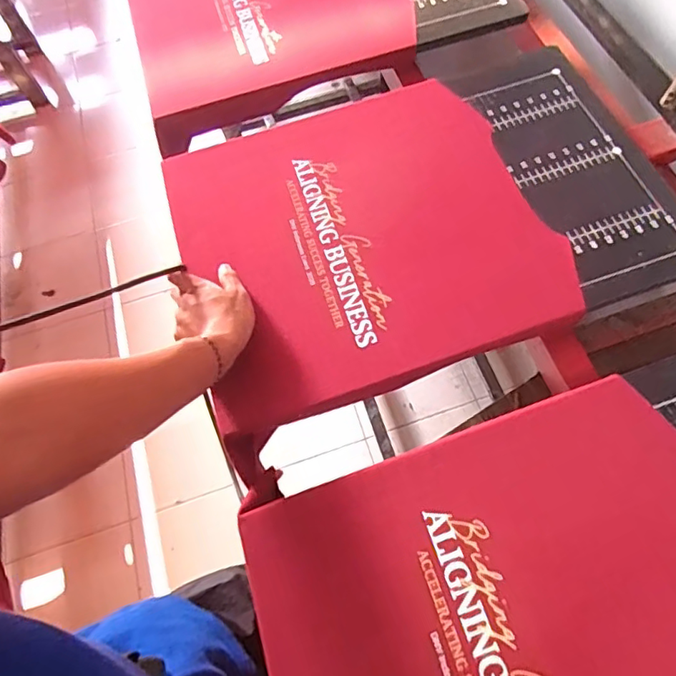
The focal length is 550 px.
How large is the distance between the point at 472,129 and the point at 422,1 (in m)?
0.30

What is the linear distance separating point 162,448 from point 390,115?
1.05 metres

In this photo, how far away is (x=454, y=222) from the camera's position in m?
0.68

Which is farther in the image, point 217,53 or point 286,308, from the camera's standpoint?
point 217,53

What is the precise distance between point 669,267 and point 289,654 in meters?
0.56

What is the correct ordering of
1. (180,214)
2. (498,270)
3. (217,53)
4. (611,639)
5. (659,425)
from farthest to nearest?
(217,53) > (180,214) > (498,270) > (659,425) > (611,639)

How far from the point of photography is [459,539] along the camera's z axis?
52.6 centimetres

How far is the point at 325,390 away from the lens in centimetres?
58.6

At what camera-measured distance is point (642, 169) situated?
69.7cm

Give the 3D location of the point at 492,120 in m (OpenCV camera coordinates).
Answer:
(0.215, -0.303, 0.730)

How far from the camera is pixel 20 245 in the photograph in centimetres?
197.6

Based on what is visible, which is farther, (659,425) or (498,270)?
(498,270)

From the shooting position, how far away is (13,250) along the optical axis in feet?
6.48

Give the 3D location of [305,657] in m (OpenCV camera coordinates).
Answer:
(-0.028, 0.279, 0.509)

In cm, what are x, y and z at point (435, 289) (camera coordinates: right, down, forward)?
(11.4, -5.8, 63.3)

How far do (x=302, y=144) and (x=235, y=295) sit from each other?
0.26 meters

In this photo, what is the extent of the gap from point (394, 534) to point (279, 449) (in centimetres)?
63.9

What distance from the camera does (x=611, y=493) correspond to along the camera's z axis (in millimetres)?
530

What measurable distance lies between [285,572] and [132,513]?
1072mm

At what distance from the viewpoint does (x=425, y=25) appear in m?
0.81

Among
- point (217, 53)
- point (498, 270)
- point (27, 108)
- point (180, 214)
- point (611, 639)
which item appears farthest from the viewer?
point (27, 108)

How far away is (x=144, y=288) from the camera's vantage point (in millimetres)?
1737
